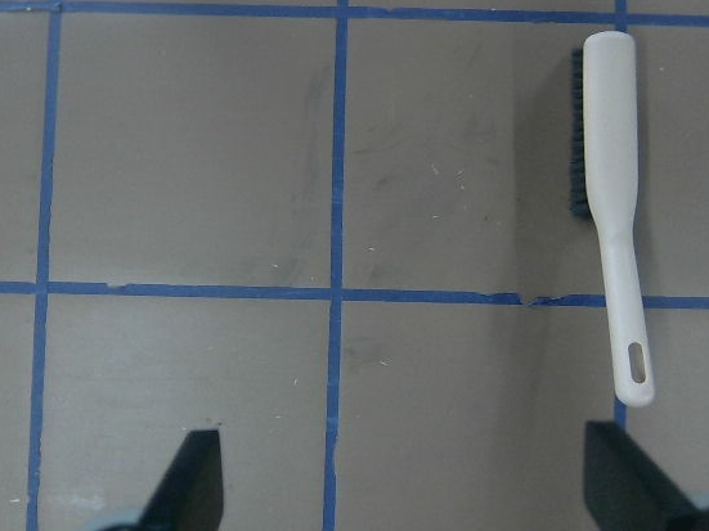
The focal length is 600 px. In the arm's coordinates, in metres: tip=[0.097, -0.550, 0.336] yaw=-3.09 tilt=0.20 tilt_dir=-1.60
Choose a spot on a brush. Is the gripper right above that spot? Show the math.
Brush: pixel (604, 84)
Where the gripper would land: (367, 333)
Offset right in the picture ≈ 0.180 m
Offset up in the picture ≈ 0.186 m
Picture right, in the arm's axes = (cos(yaw), sin(yaw)) = (cos(-3.09), sin(-3.09)) = (-0.999, -0.052)
Picture up, in the arm's axes = (-sin(yaw), cos(yaw)) = (0.052, -0.999)
Move = offset right · picture right + offset up · picture up = 0.180 · (-0.999, -0.052) + 0.186 · (0.052, -0.999) = (-0.170, -0.195) m
New position = tip + move = (0.097, -0.550) + (-0.170, -0.195) = (-0.073, -0.745) m
Length of the move = √((-0.170)² + (-0.195)²) = 0.259 m
Lined up (within 0.02 m)? 0.259 ≥ 0.02, so no
